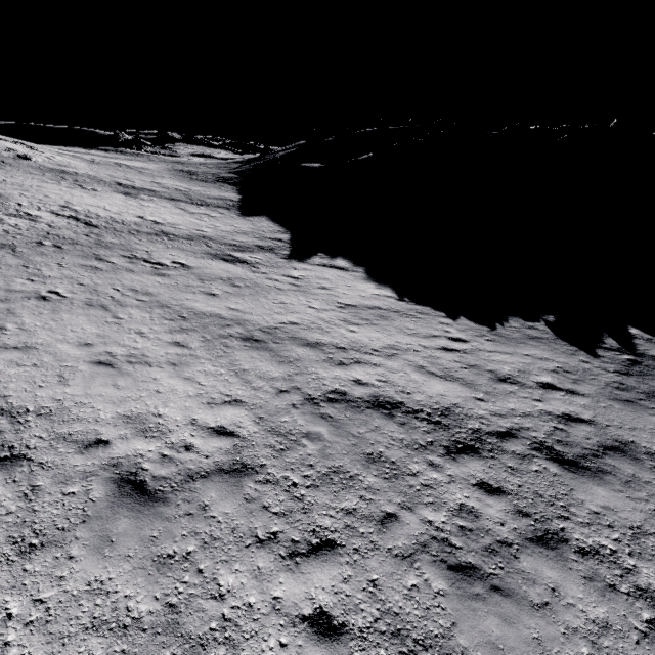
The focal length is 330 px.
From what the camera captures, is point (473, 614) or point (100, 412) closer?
point (473, 614)

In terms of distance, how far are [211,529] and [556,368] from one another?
37.7 ft

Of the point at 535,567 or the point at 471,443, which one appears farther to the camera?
the point at 471,443

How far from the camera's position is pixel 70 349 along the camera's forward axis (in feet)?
29.8

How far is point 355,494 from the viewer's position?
641cm

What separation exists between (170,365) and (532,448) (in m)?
9.65

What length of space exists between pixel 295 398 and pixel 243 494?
118 inches

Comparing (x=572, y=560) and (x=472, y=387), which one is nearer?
(x=572, y=560)

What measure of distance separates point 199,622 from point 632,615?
251 inches

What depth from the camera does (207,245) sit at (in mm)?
20750

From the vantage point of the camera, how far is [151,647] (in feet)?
13.4

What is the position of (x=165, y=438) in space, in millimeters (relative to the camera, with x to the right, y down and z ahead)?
(-3442, 2356, 6949)

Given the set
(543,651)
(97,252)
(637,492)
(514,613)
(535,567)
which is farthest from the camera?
(97,252)

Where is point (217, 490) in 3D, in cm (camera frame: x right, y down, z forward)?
(-204, 303, 608)

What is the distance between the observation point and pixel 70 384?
25.9 ft

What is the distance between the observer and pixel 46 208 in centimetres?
2142

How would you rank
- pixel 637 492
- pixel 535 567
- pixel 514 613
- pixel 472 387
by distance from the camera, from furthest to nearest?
pixel 472 387 > pixel 637 492 > pixel 535 567 > pixel 514 613

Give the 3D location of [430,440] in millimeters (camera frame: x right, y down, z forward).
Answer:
(2476, 2722, 7883)

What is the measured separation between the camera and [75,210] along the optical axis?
73.3ft

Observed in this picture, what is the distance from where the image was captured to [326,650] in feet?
14.1

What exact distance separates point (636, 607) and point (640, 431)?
528cm

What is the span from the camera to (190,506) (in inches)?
226

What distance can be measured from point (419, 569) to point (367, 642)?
1.32 m
